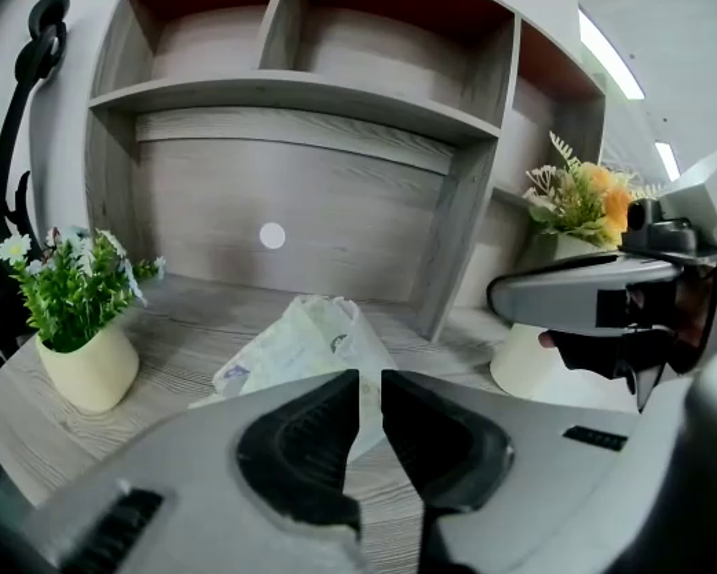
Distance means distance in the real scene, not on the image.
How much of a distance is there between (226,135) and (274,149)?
0.09 metres

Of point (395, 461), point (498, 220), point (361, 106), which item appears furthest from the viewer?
point (498, 220)

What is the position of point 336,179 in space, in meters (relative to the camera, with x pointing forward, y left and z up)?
(0.326, 0.039, 0.181)

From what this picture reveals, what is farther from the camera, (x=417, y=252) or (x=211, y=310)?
(x=417, y=252)

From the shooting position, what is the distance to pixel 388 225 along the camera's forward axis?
373mm

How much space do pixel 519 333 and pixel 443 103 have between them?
15.69 inches

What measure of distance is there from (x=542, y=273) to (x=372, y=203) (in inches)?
11.98

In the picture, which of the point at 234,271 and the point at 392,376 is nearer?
the point at 392,376

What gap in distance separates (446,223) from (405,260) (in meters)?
0.12

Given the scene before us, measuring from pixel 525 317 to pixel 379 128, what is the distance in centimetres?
32.6

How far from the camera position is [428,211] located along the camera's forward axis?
0.36 meters

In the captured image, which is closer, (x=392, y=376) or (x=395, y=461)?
(x=392, y=376)

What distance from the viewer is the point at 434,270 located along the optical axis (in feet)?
1.17

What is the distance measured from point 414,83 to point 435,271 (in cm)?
33.6

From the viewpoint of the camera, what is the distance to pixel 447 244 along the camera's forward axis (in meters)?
0.32

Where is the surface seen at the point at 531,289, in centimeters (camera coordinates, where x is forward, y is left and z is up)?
(9.4, -9.6, -0.3)

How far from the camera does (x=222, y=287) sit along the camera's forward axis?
394 mm

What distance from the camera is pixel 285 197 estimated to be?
335 mm

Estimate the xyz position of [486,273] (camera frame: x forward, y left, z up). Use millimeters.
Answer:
(444, -305, 29)

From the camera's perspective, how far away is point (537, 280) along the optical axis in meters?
0.09

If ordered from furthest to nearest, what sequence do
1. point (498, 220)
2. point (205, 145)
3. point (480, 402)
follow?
point (498, 220)
point (205, 145)
point (480, 402)

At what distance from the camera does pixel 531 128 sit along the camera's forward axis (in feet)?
0.92

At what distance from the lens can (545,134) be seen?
282 millimetres
